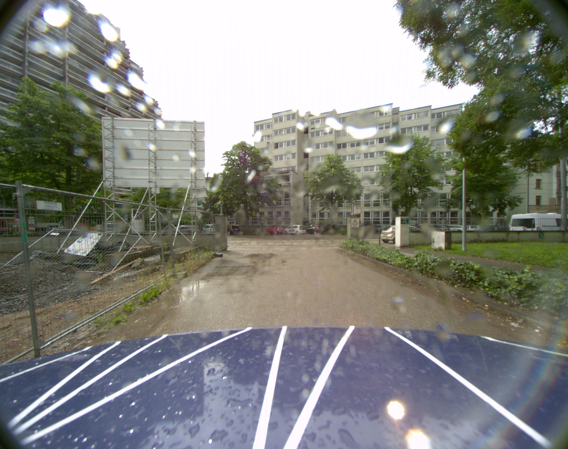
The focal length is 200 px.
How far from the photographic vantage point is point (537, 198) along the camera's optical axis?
4221 cm

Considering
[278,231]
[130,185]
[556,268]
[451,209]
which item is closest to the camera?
[556,268]

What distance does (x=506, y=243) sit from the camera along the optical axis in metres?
12.0

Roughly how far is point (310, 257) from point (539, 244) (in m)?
12.9

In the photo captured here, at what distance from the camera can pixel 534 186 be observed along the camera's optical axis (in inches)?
1633

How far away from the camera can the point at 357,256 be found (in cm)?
849

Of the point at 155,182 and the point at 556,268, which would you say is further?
the point at 155,182

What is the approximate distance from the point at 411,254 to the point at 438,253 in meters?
1.45

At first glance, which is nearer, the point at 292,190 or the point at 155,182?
the point at 155,182

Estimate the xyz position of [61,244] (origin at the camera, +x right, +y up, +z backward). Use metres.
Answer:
(-11.42, -0.93, -10.16)

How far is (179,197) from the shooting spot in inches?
1194

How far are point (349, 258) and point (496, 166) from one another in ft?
17.9

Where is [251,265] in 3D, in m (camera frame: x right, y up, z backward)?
(-1.33, -1.53, -7.84)

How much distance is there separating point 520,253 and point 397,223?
194 inches

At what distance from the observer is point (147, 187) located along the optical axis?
9.59m

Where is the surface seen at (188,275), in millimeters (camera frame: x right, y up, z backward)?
(-2877, -1427, -5911)

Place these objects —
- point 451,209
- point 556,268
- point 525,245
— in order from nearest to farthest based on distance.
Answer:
point 556,268 < point 525,245 < point 451,209

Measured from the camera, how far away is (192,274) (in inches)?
250

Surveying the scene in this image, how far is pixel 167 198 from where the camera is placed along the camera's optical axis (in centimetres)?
2912

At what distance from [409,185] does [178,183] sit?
123 feet

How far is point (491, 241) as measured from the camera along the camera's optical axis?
476 inches

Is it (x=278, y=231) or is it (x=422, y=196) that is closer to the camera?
(x=278, y=231)

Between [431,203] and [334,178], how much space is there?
2584cm
